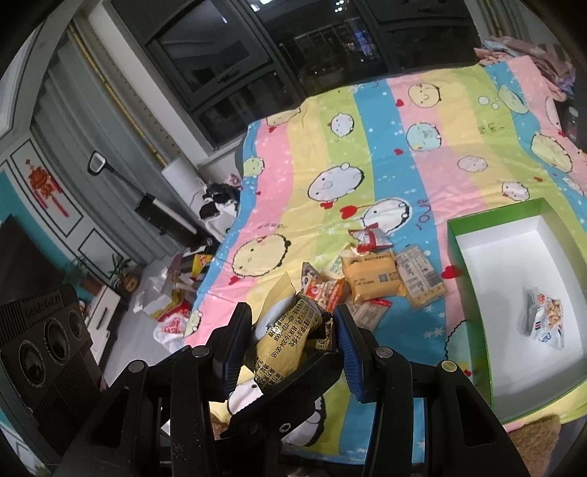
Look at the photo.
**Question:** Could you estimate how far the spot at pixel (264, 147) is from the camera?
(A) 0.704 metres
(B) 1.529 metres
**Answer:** (A)

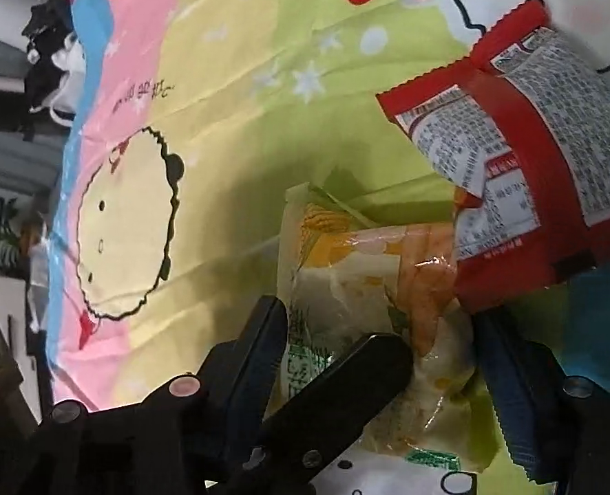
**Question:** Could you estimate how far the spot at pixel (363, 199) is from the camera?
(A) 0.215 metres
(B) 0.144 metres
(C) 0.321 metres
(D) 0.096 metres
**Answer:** (B)

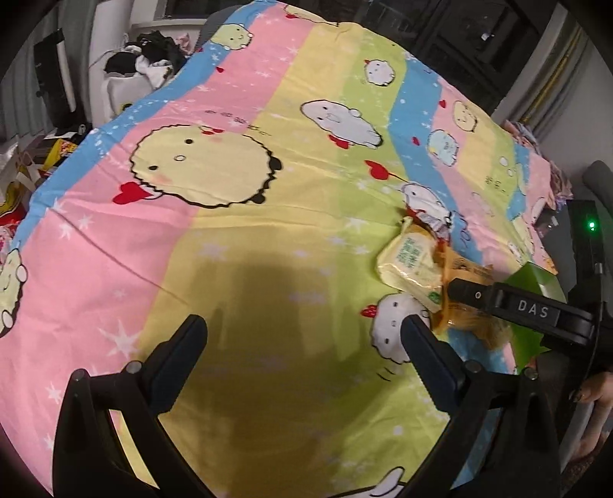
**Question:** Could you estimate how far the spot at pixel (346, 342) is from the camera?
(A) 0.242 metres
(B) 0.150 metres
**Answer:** (B)

